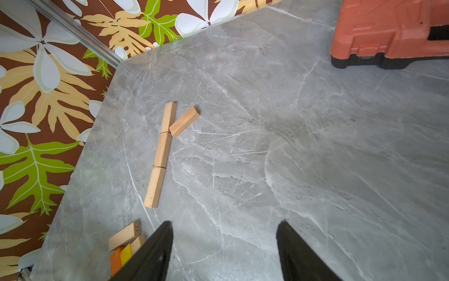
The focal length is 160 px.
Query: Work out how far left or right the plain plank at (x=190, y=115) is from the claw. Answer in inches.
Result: Left 2.9 in.
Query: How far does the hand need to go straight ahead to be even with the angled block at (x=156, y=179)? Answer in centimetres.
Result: 19.5 cm.
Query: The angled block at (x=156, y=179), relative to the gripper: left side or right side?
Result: Left.
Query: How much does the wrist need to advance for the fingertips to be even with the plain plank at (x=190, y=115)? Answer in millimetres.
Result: 270 mm.
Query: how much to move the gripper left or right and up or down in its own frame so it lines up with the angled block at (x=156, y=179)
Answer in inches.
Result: Left 5.5 in and down 5.0 in.
